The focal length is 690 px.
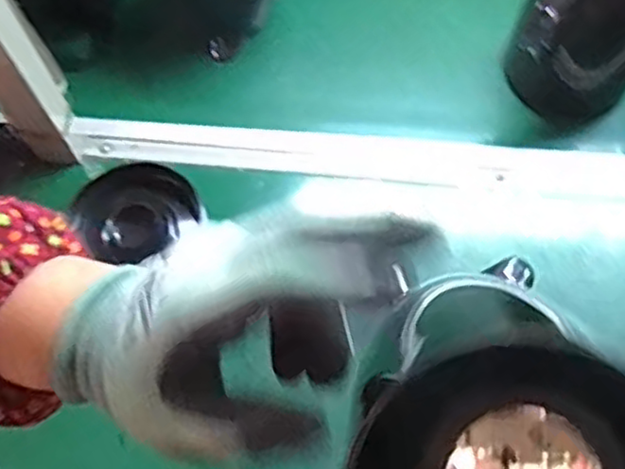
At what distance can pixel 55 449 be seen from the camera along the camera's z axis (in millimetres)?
582

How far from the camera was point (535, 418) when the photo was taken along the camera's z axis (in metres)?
0.297

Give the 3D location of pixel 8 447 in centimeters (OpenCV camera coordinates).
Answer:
(-23.7, 16.0, 57.6)

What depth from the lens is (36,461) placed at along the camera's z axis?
1.899ft

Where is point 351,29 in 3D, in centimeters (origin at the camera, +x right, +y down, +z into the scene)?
(4.3, -23.0, 74.3)

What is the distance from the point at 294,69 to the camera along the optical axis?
28.86 inches

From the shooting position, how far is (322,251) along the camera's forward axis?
0.253 m

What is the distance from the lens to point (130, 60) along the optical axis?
0.743 meters

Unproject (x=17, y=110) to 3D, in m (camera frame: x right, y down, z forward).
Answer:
(-0.263, -0.115, 0.614)

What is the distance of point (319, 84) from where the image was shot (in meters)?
0.733

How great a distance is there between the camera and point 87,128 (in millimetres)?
686

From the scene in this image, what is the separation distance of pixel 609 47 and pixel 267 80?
0.342 meters

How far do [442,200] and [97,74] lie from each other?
0.393 meters

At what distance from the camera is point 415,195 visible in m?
0.681
